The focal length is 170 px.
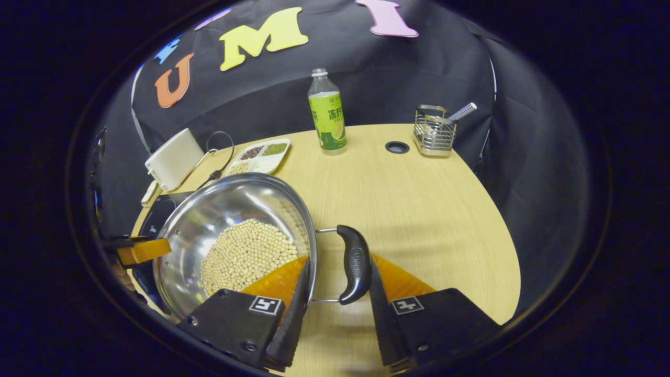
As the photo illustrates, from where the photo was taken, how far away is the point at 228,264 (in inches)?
7.38

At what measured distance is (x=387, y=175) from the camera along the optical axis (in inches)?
11.30

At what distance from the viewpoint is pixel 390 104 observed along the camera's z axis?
0.506 meters

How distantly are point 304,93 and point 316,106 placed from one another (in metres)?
0.308

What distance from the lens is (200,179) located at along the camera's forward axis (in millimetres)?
393

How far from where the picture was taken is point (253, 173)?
0.236 meters

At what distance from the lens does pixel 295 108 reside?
53.1cm

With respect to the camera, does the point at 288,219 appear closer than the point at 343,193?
Yes

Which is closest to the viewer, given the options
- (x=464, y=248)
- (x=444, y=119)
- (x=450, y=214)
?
(x=464, y=248)

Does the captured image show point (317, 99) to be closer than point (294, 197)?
No

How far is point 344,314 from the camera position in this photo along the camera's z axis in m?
0.136

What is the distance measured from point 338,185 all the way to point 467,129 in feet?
2.082

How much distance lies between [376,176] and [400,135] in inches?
7.37

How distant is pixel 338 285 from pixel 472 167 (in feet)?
2.812

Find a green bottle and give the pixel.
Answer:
(326, 119)

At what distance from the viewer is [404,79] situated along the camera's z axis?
422 mm

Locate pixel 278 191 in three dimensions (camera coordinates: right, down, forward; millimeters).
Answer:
(-79, -2, 221)

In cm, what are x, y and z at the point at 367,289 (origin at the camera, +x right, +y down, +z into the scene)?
(2.4, 8.4, 10.8)
